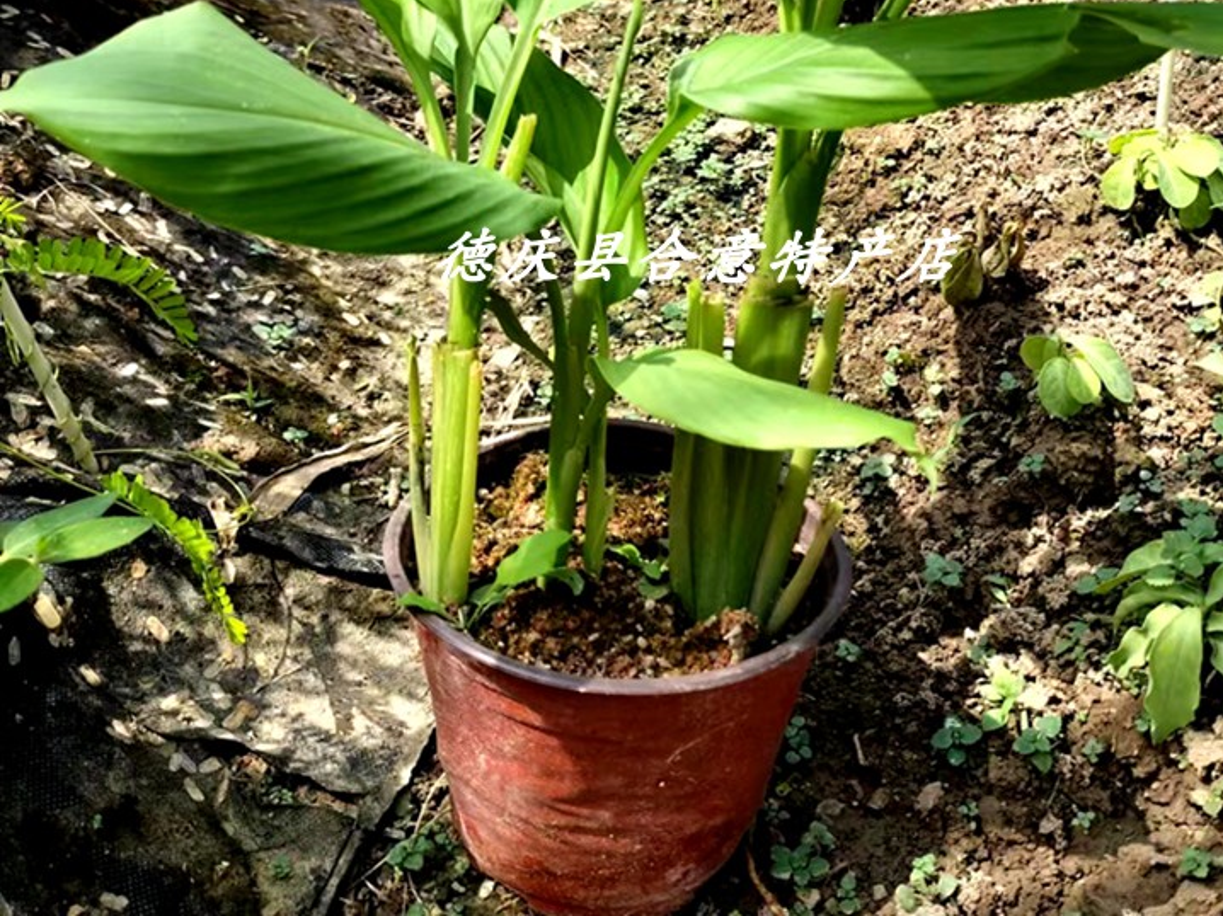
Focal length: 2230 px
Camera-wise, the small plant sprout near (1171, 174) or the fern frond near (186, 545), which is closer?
the fern frond

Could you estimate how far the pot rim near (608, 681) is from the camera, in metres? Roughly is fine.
approx. 1.06m

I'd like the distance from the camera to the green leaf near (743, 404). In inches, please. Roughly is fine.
approx. 38in

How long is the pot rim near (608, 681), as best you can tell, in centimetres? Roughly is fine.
approx. 21cm

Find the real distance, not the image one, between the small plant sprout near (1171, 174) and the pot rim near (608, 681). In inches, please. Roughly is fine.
approx. 24in

